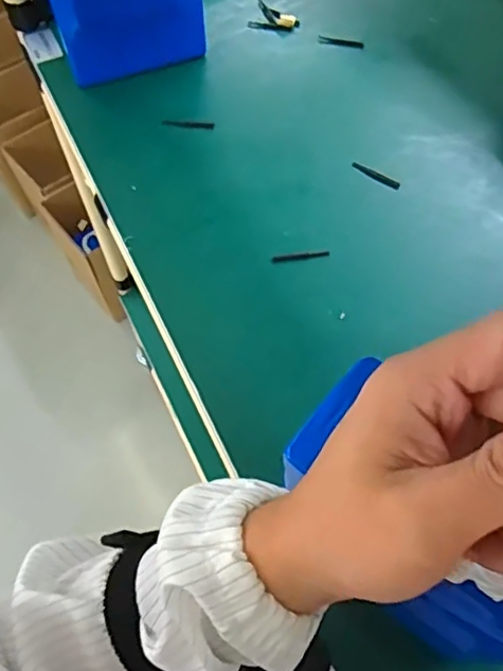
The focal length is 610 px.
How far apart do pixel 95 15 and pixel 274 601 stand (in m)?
0.534

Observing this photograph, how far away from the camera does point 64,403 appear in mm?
1885

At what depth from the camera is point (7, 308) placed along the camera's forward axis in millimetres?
1755

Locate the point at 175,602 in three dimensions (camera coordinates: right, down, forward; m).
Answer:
(-0.028, 0.099, 0.230)

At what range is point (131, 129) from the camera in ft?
1.988

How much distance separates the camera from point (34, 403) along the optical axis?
1861mm

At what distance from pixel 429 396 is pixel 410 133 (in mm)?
467

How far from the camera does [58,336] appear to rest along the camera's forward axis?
1.815m

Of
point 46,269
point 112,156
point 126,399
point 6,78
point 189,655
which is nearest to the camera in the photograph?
point 189,655

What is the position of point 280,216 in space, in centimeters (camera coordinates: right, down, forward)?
(2.6, -10.7, 54.1)

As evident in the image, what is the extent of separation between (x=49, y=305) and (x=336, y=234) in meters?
1.394

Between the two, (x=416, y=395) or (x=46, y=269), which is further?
(x=46, y=269)

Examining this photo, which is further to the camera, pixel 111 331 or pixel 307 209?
pixel 111 331

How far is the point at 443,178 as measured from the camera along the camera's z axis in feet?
1.832

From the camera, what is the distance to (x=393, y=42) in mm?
647

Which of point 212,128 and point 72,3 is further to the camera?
point 212,128

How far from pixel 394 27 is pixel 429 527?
62.8 cm

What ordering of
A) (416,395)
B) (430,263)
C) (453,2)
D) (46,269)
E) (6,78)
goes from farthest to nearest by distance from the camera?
(46,269) → (6,78) → (453,2) → (430,263) → (416,395)

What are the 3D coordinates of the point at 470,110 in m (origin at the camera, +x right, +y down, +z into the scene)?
(0.223, -0.229, 0.606)

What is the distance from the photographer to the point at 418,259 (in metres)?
0.528

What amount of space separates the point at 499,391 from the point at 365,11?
60.7 centimetres

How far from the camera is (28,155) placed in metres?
1.500

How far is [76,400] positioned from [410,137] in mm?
1520
